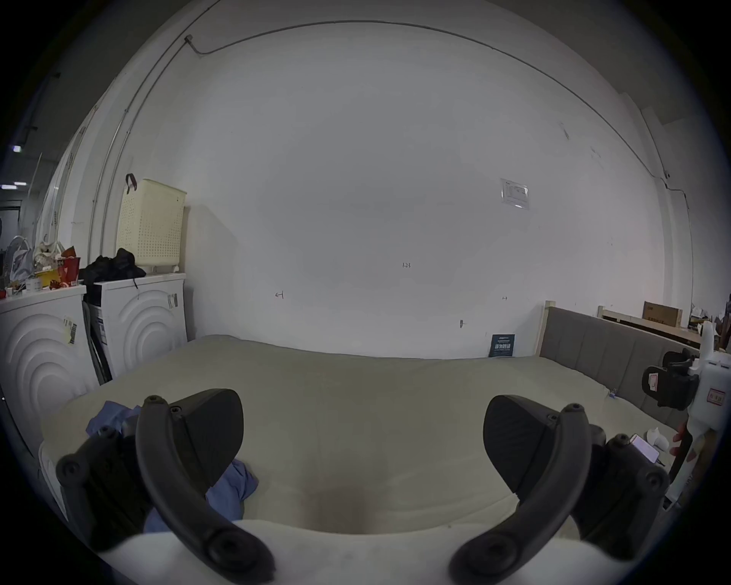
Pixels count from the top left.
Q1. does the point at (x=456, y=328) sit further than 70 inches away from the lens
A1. no

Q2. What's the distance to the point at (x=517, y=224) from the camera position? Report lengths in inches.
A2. 40.8 inches

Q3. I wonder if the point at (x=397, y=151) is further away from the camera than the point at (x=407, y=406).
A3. yes

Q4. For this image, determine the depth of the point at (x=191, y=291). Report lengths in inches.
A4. 41.9 inches

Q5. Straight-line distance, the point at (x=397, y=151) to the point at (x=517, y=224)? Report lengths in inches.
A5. 31.7 inches

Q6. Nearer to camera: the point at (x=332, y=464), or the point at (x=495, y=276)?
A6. the point at (x=332, y=464)

